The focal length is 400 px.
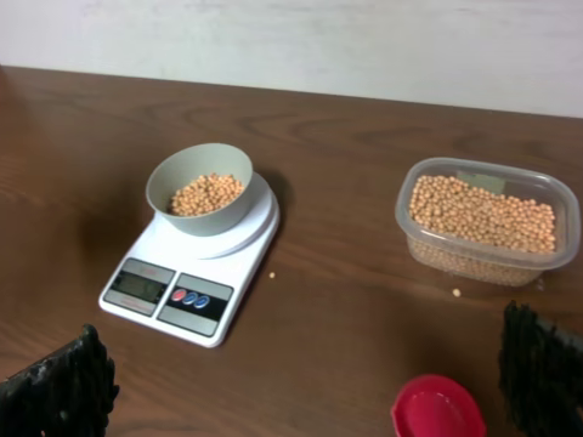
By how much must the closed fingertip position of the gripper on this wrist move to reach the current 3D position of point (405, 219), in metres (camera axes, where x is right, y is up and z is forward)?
(0.109, 0.034, 0.283)

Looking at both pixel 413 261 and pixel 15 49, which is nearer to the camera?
pixel 413 261

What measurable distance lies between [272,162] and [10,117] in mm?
571

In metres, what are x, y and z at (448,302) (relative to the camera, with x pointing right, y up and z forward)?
(0.157, -0.084, 0.391)

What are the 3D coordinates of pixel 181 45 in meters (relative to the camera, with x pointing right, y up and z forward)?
(-0.197, 0.311, 0.704)

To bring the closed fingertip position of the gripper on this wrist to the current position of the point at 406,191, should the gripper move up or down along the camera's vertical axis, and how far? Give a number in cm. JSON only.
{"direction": "up", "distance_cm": 6.2}

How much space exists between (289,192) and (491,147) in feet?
0.927

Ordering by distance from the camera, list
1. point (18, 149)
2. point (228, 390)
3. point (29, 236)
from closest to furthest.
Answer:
point (228, 390) < point (29, 236) < point (18, 149)

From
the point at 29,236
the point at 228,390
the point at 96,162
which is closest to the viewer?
the point at 228,390

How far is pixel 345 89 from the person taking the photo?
652 mm

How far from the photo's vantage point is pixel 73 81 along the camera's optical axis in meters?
0.830

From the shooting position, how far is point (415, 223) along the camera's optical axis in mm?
369

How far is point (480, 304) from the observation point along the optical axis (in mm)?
386

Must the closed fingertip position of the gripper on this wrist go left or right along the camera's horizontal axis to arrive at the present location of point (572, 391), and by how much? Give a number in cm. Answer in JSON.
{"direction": "right", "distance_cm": 4.8}

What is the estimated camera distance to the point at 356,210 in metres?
0.486

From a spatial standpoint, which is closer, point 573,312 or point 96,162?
point 573,312

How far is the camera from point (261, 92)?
0.697 m

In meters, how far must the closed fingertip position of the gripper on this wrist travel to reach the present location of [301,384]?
0.287

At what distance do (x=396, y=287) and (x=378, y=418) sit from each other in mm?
130

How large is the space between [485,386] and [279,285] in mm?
214

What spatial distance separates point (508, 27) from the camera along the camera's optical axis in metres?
0.505

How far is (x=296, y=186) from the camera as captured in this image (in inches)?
20.78

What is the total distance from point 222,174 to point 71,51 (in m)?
0.576

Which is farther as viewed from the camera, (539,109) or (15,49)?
(15,49)

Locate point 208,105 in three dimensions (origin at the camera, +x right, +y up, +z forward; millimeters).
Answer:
(-147, 201, 695)

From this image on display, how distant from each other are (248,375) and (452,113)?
47.4 centimetres

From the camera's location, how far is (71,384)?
0.083 metres
